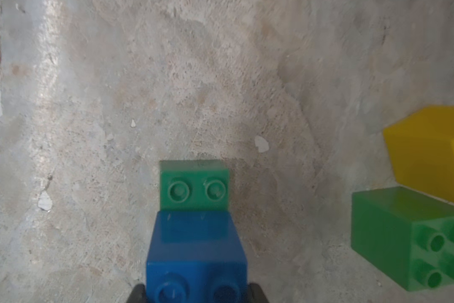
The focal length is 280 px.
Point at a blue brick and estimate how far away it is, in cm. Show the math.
Pixel: (197, 259)
Edges: (146, 286), (246, 285)
Span in the image = √((246 - 146)² + (286 - 285)²) = 100 px
Physical span ≈ 3.0 cm
Distance from the camera = focal length · physical span / span in the image = 280 · 3.0 / 100 = 8.4 cm
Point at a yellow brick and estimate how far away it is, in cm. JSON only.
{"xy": [453, 146], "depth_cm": 12.3}
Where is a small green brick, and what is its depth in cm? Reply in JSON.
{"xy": [414, 234], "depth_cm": 12.7}
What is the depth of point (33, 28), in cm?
12.7
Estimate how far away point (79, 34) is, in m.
0.129
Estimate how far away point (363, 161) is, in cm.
15.9
